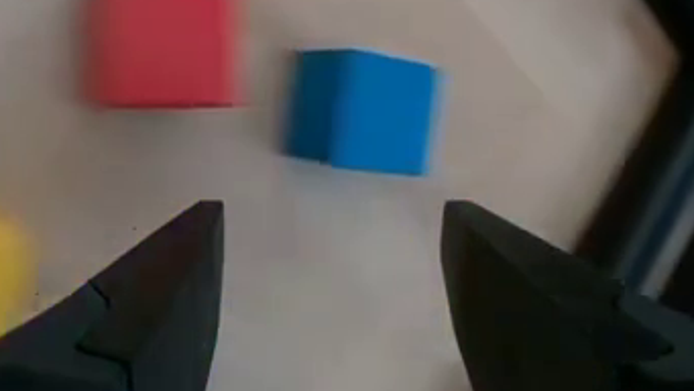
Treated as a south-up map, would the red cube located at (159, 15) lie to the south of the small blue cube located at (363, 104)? Yes
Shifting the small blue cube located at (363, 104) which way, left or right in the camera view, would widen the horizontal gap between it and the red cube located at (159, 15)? Right
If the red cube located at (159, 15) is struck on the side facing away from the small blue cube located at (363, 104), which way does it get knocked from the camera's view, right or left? Right
